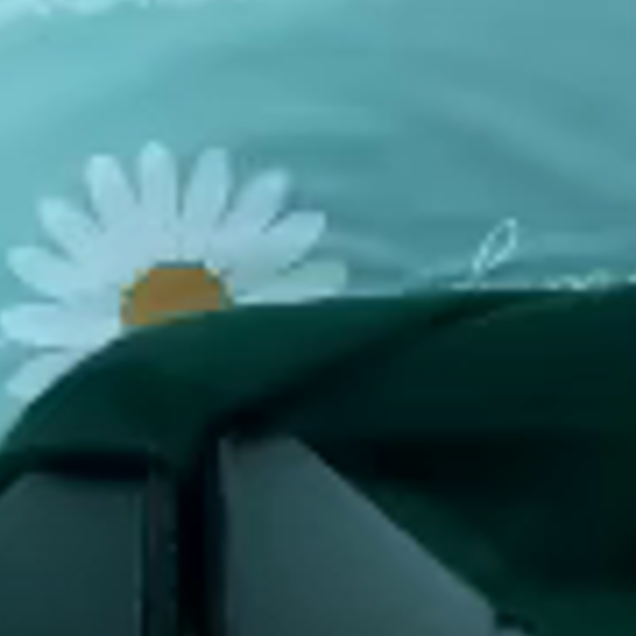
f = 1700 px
Query: depth from camera for the surface at 590,53
Result: That's 609 millimeters.
Query: camera to the surface at 250,137 distance pls
Result: I'd estimate 581 millimeters.
Query: What's the camera depth reading for the surface at 597,166?
Result: 604 millimeters, roughly.
Query: Along the viewing direction, how far away is the surface at 349,130?
Result: It's roughly 588 millimeters from the lens.
Query: Distance of the surface at 109,67 from the lens?
Result: It's about 573 millimeters away.
Query: 300 millimeters — is the surface at 173,116 closer than that to the camera? (yes/no)
Result: no
